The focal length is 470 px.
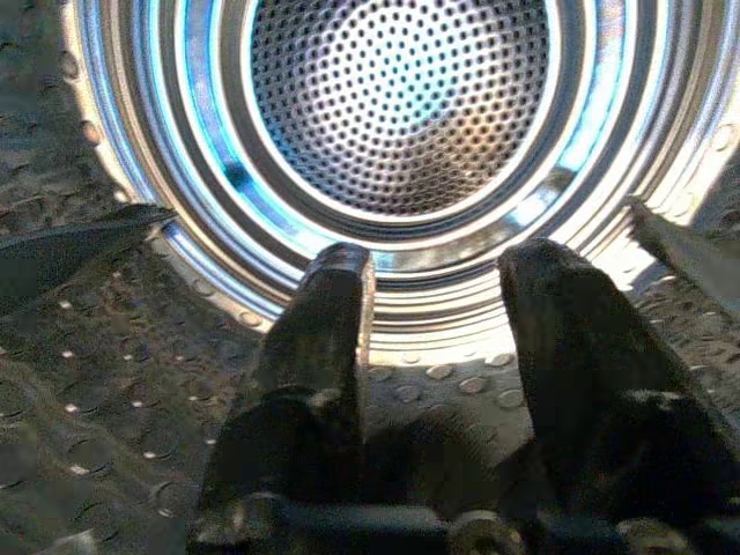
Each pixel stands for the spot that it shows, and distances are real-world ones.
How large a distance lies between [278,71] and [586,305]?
1.580 feet

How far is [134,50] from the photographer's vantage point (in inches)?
16.72

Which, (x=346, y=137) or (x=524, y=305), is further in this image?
(x=346, y=137)

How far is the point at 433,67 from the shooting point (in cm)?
46.5

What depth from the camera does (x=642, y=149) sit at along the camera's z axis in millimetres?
426

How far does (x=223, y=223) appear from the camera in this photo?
489 mm

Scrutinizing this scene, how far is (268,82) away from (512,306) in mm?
464

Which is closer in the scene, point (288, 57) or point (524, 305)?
point (524, 305)

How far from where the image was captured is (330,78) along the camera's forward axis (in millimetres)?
480

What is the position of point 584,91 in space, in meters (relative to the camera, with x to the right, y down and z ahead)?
(0.205, -0.172, 0.446)

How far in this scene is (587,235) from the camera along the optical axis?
1.484ft

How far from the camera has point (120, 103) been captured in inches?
17.06

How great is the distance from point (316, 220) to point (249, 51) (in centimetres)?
18.2

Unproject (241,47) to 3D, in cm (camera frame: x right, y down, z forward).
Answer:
(-12.8, -22.2, 46.2)

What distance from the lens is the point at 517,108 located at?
484 mm

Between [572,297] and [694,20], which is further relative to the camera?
[694,20]

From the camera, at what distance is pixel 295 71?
480mm

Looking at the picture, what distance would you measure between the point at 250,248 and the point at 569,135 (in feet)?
1.123

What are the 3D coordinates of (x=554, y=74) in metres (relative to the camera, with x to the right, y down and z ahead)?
(0.179, -0.192, 0.455)

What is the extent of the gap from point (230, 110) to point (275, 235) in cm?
13.6

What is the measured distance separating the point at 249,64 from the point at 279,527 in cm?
49.5
